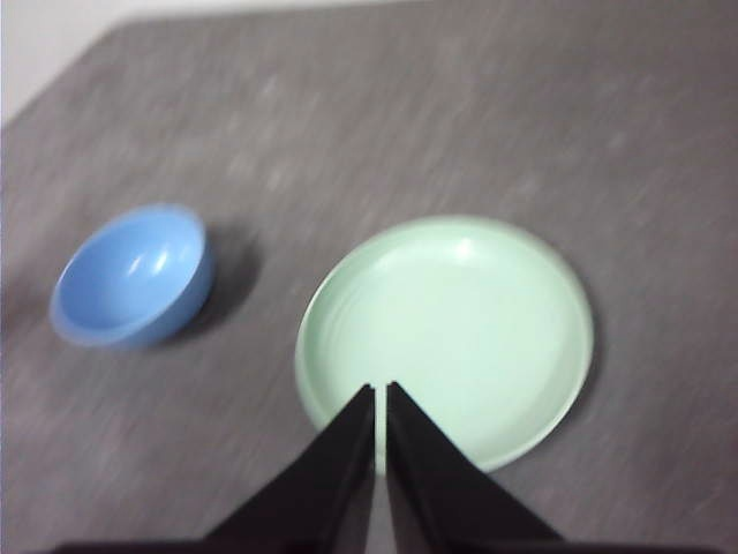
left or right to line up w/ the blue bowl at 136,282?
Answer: Left
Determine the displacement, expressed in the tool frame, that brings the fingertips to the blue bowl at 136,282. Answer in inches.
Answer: 8.7 inches left, 4.2 inches down and 13.4 inches forward
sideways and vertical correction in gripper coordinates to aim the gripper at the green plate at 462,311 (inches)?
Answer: 2.5 inches right and 3.7 inches down
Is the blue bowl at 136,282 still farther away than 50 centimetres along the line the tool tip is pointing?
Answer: No
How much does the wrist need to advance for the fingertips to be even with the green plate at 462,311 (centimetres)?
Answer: 24.9 centimetres
